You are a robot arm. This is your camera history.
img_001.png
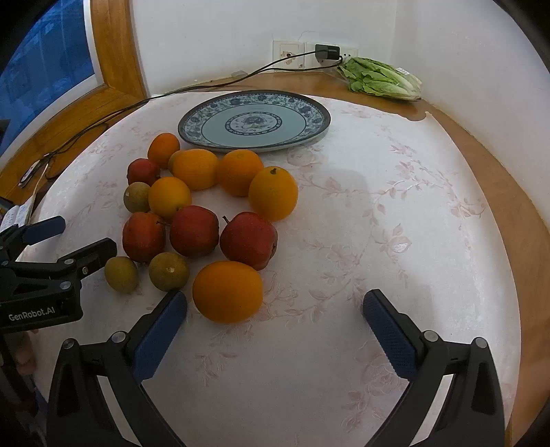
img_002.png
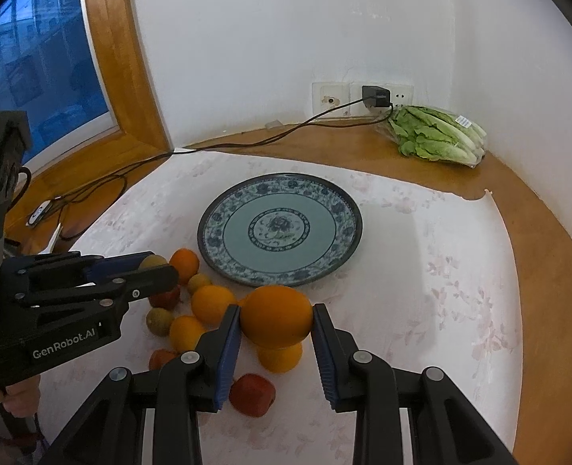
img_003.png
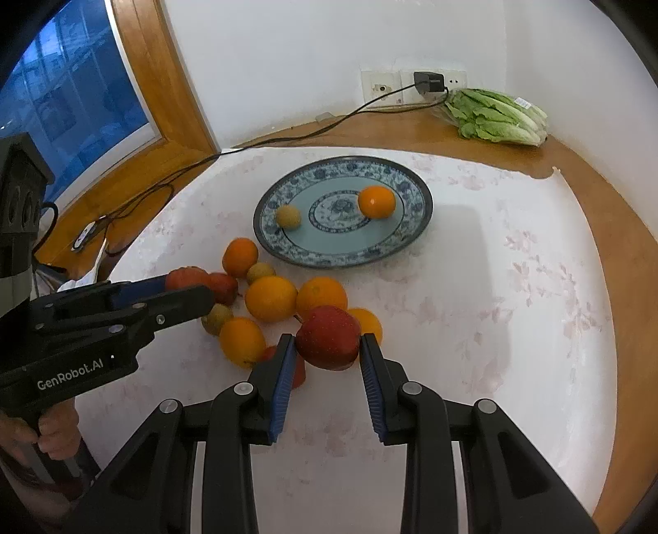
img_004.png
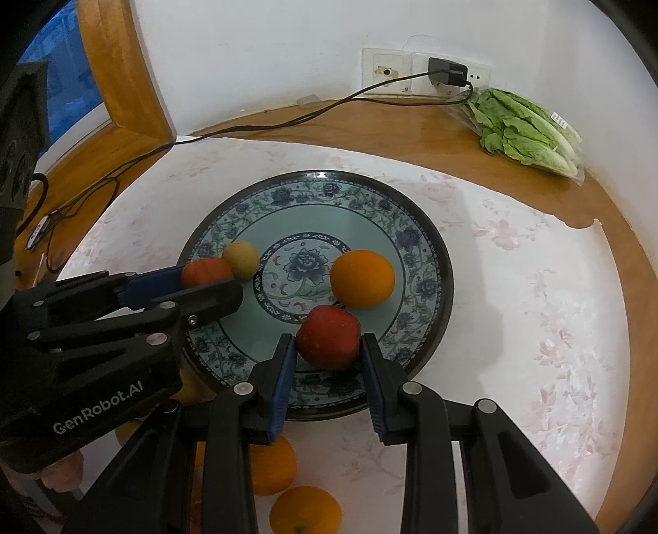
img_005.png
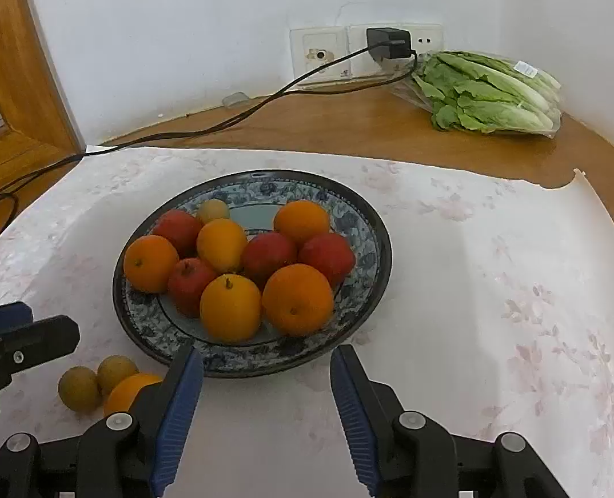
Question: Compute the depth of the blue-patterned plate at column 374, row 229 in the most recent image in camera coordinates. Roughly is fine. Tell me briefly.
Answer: Its depth is about 22cm.

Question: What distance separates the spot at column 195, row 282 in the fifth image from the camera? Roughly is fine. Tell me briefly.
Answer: The camera is 18cm from the spot at column 195, row 282 in the fifth image.

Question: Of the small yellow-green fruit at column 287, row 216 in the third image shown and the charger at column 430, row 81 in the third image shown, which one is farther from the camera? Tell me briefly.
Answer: Farther: the charger

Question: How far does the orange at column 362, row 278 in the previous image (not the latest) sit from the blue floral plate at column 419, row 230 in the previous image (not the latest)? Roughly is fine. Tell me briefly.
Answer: About 6cm, straight-line.

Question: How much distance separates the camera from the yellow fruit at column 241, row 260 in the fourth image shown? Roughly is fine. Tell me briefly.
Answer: Estimated at 14cm.

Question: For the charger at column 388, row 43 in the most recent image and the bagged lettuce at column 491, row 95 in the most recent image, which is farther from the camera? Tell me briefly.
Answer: The charger is deeper.

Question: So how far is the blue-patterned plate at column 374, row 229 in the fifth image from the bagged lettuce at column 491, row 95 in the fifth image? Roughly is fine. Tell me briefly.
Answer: Around 28cm, point to point.

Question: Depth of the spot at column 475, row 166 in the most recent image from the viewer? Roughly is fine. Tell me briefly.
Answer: The depth is 32cm.

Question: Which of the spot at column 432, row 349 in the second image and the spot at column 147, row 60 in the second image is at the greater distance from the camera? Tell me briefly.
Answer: The more distant is the spot at column 147, row 60 in the second image.

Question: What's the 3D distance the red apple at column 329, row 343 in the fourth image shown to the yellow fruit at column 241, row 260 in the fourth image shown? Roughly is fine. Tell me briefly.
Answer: About 7cm.

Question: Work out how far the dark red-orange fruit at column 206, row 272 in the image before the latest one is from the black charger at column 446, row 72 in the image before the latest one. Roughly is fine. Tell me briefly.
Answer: That's roughly 41cm.

